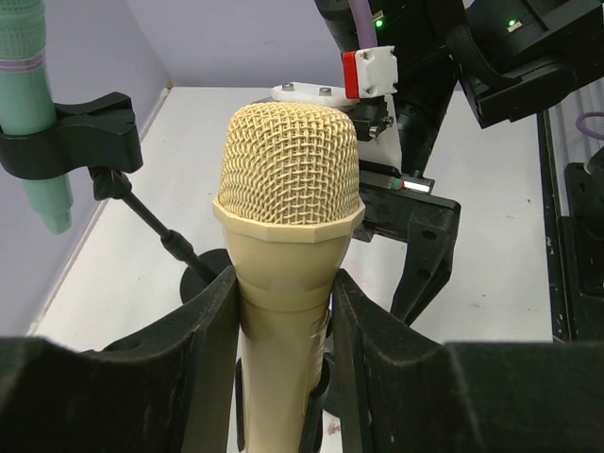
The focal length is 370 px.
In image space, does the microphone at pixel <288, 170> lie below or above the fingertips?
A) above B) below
A
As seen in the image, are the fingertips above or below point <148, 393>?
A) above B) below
A
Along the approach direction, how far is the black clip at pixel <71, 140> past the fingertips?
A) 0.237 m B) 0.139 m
B
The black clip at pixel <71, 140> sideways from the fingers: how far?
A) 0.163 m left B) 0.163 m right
A
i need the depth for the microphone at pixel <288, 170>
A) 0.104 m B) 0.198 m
A
